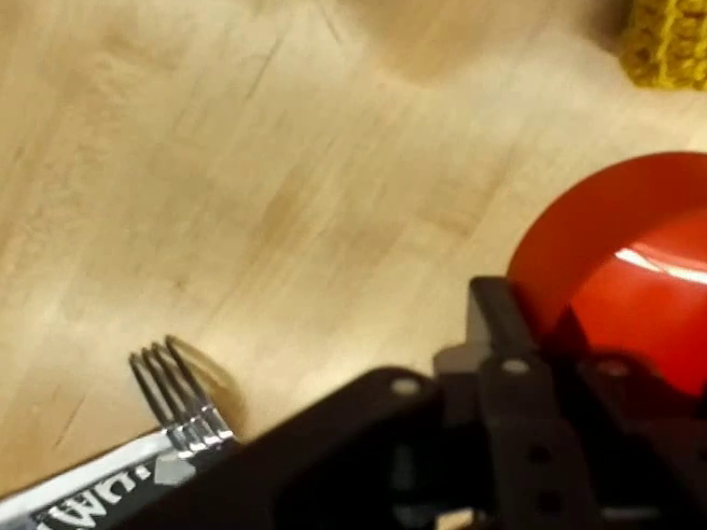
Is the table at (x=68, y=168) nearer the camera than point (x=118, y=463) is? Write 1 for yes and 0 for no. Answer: 1
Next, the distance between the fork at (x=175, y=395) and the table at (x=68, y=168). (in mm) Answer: Around 110 mm.
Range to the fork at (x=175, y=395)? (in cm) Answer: Roughly 34.9 cm from the viewpoint.
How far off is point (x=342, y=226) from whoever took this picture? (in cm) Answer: Roughly 31.4 cm from the viewpoint.
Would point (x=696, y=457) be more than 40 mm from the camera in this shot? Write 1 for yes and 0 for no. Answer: 1
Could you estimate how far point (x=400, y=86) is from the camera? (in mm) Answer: Somewhere near 288 mm.
